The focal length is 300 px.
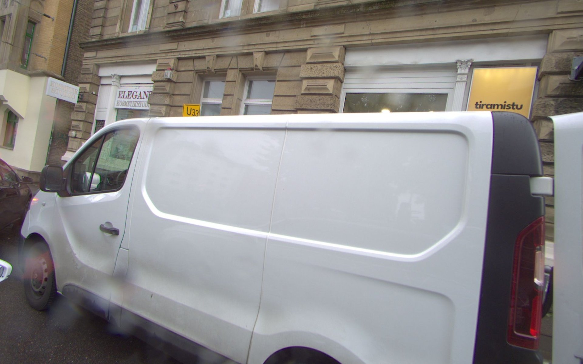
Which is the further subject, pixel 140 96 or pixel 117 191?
pixel 140 96

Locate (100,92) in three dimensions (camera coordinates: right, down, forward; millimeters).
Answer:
(-7270, -3553, 11298)

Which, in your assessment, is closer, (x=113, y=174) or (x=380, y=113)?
(x=380, y=113)

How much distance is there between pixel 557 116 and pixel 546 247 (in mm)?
486

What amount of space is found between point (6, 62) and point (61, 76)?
1977 millimetres

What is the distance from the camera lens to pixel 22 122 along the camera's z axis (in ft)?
44.8

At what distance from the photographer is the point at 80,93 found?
11262mm

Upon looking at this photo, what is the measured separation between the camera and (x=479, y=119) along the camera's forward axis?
114 centimetres

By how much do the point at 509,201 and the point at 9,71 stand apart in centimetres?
1820

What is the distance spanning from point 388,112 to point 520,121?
0.50m

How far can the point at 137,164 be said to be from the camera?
2297 millimetres

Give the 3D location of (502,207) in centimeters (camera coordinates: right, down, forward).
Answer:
(81, 7, 116)

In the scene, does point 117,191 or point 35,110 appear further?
point 35,110

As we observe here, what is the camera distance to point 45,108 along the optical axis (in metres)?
13.1

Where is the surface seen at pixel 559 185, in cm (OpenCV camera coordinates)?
(105, -2, 117)

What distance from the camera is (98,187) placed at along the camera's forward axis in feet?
9.06

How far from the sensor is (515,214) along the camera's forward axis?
114cm

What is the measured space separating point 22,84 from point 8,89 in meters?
0.59

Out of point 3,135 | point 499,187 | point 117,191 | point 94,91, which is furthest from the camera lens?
point 3,135

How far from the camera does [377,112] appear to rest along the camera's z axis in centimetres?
136

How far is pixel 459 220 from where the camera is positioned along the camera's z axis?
1.09 metres

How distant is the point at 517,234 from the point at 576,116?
0.54m

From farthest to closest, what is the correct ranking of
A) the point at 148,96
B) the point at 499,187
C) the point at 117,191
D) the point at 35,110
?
the point at 35,110 > the point at 148,96 > the point at 117,191 > the point at 499,187
